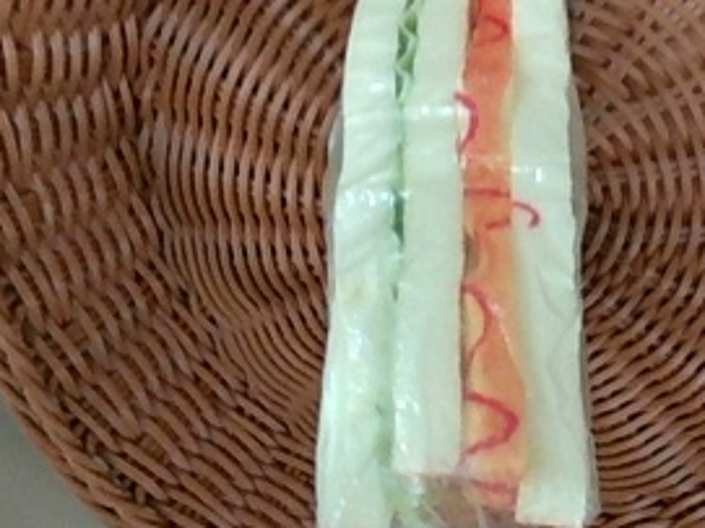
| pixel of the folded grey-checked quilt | not in this picture |
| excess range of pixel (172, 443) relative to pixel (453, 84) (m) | 0.094 |
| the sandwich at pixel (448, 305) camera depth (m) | 0.190 |
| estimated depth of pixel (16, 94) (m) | 0.274 |
